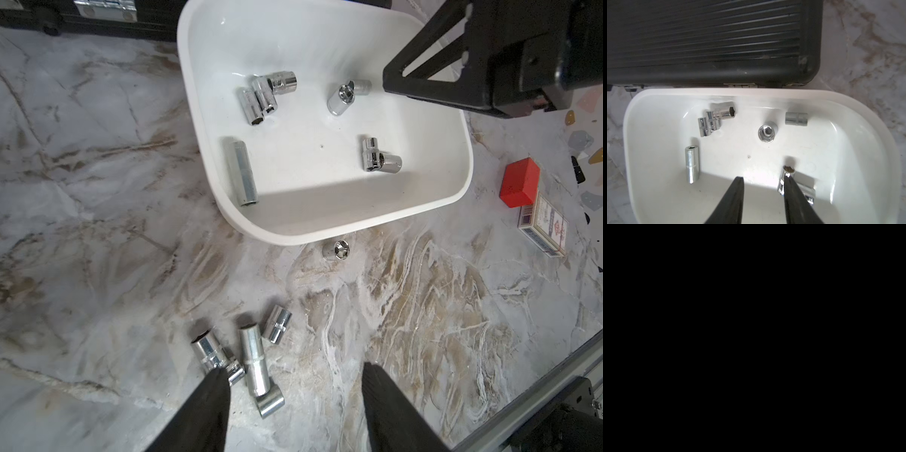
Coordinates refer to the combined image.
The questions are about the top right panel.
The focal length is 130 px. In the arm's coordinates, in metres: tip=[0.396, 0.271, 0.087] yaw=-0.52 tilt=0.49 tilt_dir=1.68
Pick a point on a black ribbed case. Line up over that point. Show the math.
Black ribbed case: pixel (704, 38)
Spot straight below the gripper: (780, 150)
Error right in the picture ≈ -0.056 m
Error up in the picture ≈ 0.106 m
Picture right, in the arm's axes = (cos(yaw), sin(yaw)) = (cos(-0.52), sin(-0.52)) = (0.868, -0.497)
Picture up, in the arm's axes = (-sin(yaw), cos(yaw)) = (0.497, 0.868)
Move = error right · picture right + error up · picture up = -0.056 · (0.868, -0.497) + 0.106 · (0.497, 0.868) = (0.004, 0.120) m
Target = tip + move = (0.396, 0.271) + (0.004, 0.120) = (0.400, 0.391) m
Distance to move = √(0.004² + 0.120²) = 0.120 m
Lined up to begin with (within 0.02 m)? 0.120 ≥ 0.02, so no
